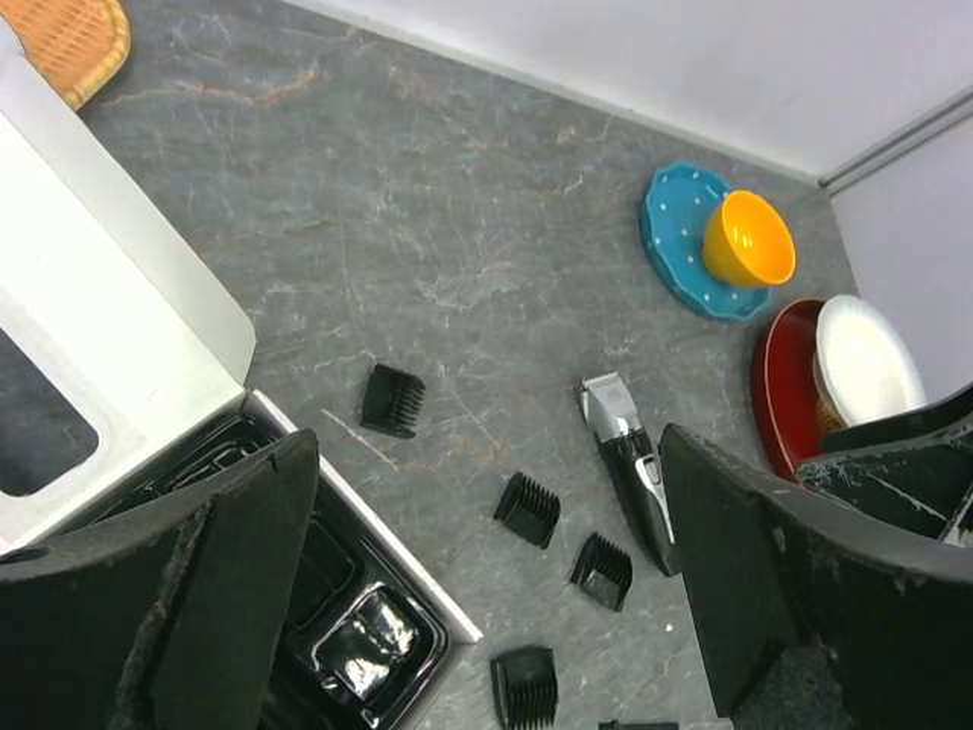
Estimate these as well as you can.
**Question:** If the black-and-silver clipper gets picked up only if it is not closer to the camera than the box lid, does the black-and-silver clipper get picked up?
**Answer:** yes

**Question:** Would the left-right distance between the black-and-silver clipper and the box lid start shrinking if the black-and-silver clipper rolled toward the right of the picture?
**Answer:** no

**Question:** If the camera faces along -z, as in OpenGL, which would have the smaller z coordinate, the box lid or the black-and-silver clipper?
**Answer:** the black-and-silver clipper

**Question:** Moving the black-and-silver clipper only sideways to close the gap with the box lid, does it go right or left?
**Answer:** left

